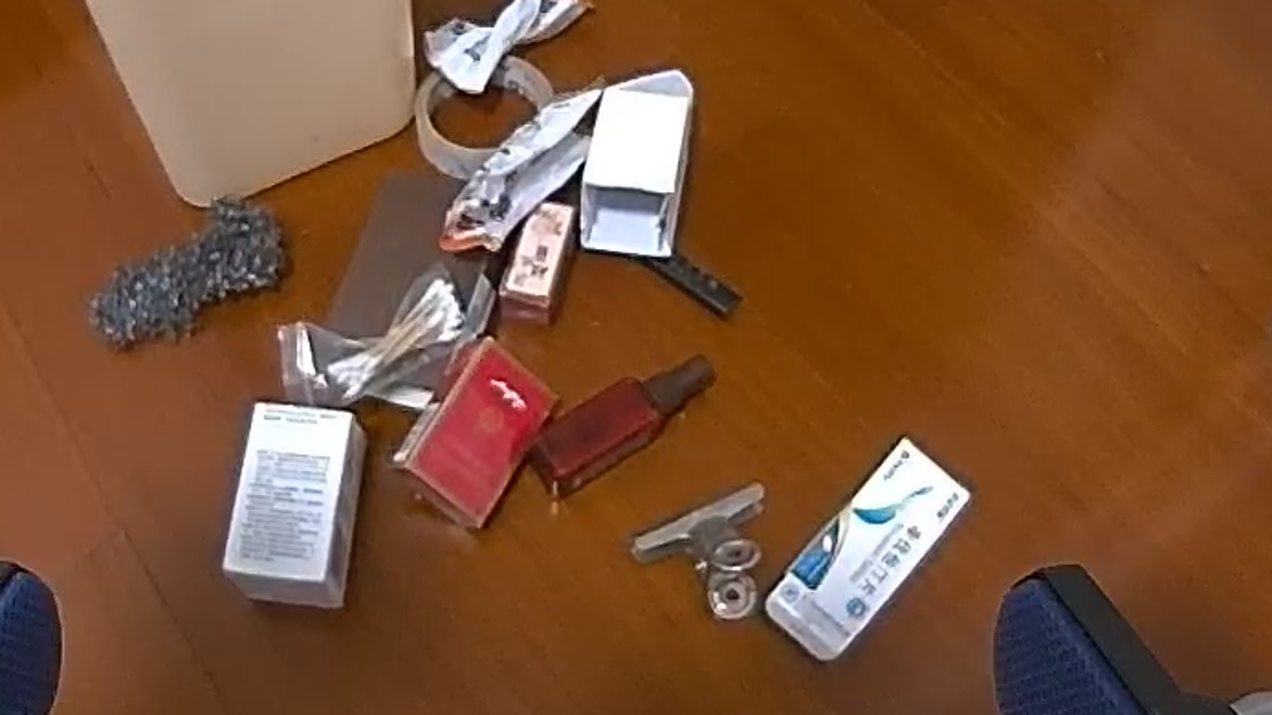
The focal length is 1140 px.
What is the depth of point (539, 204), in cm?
67.4
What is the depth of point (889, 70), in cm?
76.2
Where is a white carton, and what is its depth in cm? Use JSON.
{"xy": [877, 541], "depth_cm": 57.5}
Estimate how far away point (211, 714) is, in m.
0.532
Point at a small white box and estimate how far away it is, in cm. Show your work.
Location: (296, 501)
Opposite edges: (236, 496), (354, 512)
Size in the image = sqrt((354 - 236)^2 + (512 - 496)^2) = 119 px
Actual size ≈ 6.1 cm
Depth = focal length * actual size / size in the image = 1140 * 6.1 / 119 = 58.4 cm
